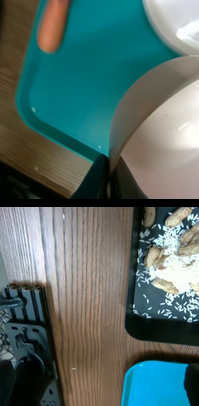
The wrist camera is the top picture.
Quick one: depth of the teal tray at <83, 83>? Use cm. 26.2 cm
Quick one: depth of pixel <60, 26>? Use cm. 22.6 cm
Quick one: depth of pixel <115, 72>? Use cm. 24.3 cm
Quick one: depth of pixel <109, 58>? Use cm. 24.0 cm
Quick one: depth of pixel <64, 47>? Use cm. 25.3 cm
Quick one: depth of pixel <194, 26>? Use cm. 19.1 cm
